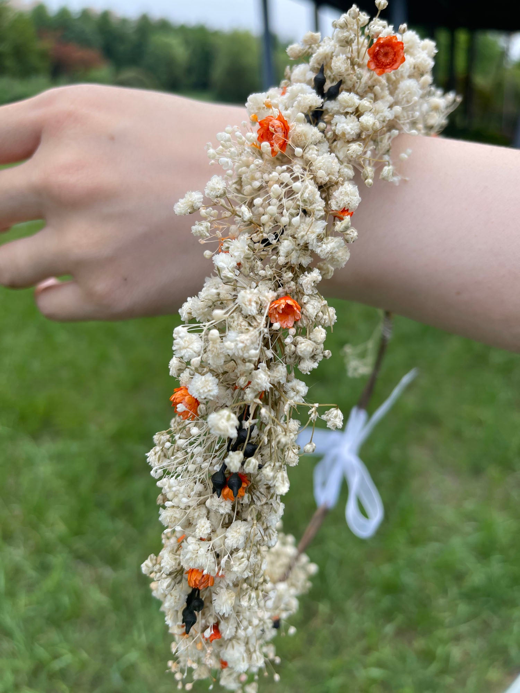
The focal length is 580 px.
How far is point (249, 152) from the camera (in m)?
0.16
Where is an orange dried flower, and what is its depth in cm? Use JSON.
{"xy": [274, 133], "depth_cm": 15.3}
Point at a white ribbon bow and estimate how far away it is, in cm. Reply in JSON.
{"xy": [352, 466], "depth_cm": 29.2}
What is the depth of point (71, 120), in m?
0.21
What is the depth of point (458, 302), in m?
0.19
